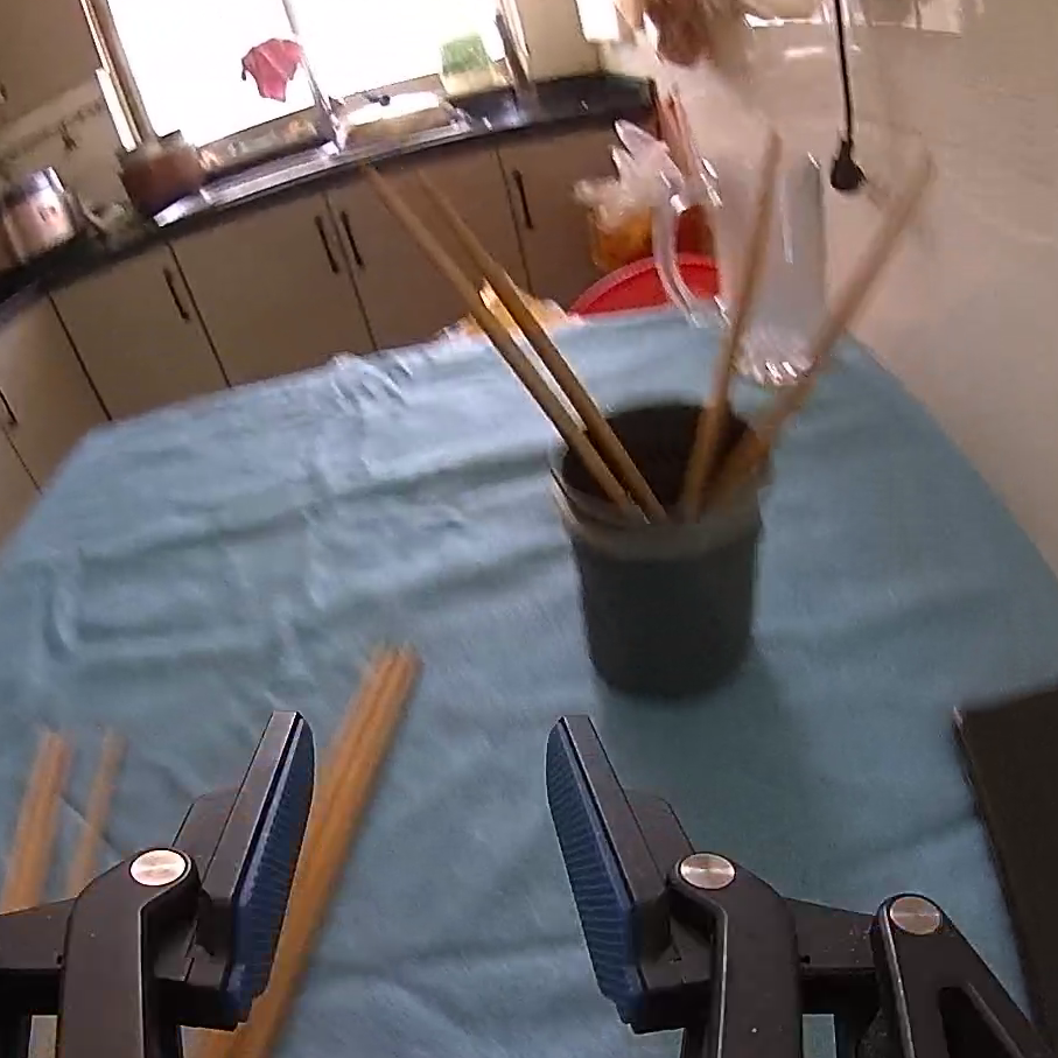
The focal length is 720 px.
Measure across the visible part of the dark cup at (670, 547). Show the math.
Actual size ≈ 11.8 cm
Edges: (642, 407), (700, 692)
Apparent size = sqrt((700 - 642)^2 + (692 - 407)^2) = 291 px
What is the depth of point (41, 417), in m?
1.446
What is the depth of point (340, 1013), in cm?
21.2
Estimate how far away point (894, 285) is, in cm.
55.2
